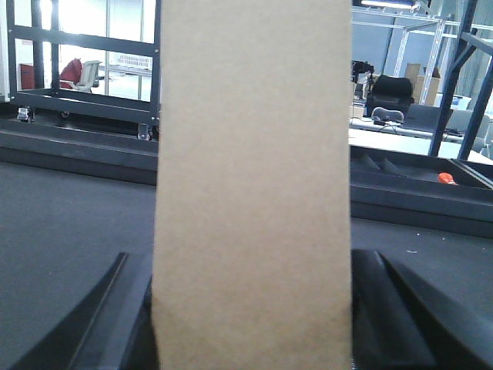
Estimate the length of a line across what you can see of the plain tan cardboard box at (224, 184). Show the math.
Actual size: about 4.9 cm
Edges: (157, 184), (349, 184)
Apparent size = 349 - 157 = 192 px
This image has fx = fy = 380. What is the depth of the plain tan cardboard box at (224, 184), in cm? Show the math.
Distance = focal length * actual size / apparent size = 380 * 4.9 / 192 = 9.7 cm
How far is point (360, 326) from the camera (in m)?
0.09
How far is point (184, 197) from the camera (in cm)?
9.6
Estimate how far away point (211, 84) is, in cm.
9.9
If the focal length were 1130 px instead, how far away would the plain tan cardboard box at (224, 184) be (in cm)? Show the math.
Distance = focal length * actual size / apparent size = 1130 * 4.9 / 192 = 28.8 cm
